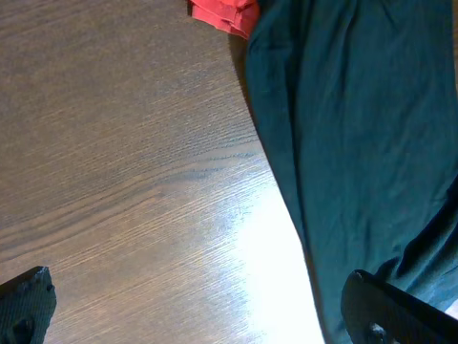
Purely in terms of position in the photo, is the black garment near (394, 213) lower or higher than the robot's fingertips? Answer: higher
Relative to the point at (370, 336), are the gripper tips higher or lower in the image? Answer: higher
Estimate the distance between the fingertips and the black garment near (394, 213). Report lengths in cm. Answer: 32.4 cm
